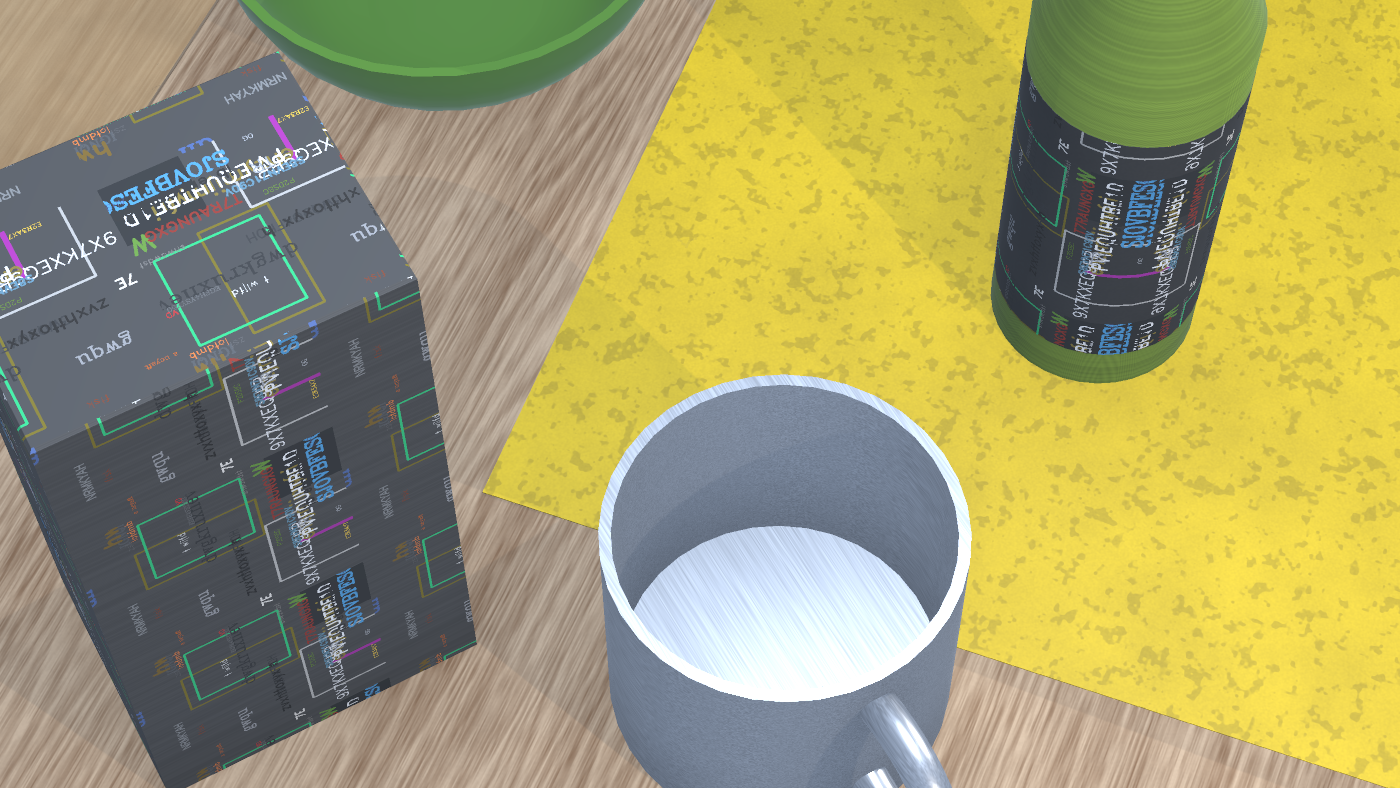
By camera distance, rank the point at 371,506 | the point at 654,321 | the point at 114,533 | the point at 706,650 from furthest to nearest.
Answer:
the point at 654,321
the point at 706,650
the point at 371,506
the point at 114,533

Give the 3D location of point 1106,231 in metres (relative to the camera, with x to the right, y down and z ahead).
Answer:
(0.104, -0.042, 0.729)

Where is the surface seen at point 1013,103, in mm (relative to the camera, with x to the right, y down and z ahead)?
(93, -86, 842)

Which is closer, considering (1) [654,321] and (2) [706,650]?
(2) [706,650]

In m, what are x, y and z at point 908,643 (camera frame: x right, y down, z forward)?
(0.055, 0.065, 0.744)

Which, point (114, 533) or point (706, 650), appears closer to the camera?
point (114, 533)

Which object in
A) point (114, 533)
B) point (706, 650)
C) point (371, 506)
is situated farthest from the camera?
point (706, 650)

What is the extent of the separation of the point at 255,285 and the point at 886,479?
19.1 cm

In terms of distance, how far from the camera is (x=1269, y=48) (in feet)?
2.795

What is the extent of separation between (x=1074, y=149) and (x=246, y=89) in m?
0.209

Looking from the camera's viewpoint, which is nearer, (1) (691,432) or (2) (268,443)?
(2) (268,443)

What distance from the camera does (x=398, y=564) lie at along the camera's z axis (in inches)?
27.31

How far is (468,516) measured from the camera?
0.770 meters

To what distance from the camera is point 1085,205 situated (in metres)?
0.723

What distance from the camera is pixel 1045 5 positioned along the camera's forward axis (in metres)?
0.691

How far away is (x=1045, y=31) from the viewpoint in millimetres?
690

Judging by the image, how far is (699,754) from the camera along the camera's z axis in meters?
0.693

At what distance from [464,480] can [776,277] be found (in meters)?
0.109

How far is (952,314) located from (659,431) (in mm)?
138

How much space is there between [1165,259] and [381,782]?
24.4cm

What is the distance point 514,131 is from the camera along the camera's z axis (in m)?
0.838

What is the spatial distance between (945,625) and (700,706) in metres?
0.061

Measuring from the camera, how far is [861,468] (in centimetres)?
72.5
